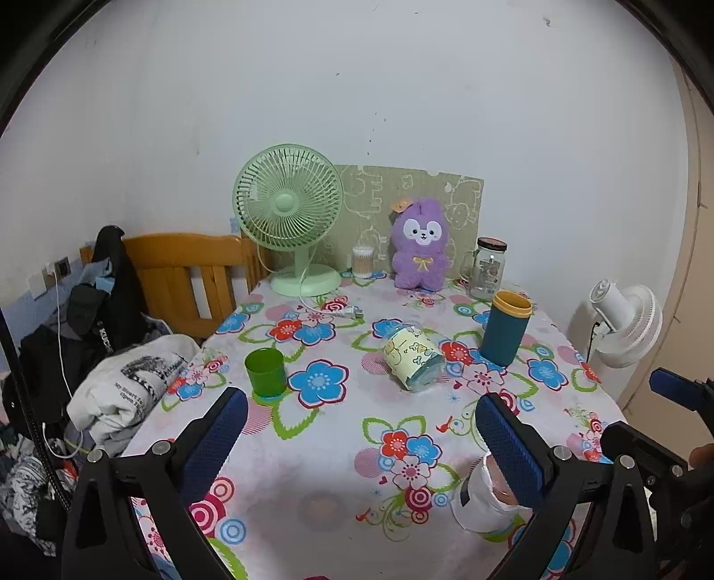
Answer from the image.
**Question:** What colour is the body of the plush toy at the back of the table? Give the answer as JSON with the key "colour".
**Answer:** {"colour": "purple"}

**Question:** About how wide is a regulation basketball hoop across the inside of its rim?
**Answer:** About 46 cm (18 inches)

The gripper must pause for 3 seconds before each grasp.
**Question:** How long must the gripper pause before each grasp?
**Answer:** 3 seconds

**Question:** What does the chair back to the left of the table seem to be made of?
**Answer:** It seems to be made of wood.

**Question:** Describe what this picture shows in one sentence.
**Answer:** Two gripper arms reach over a table with a flowered cloth, which holds a fan, a plush toy, and several cups and containers.

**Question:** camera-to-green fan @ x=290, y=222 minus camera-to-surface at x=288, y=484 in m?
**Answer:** Around 0.258 metres.

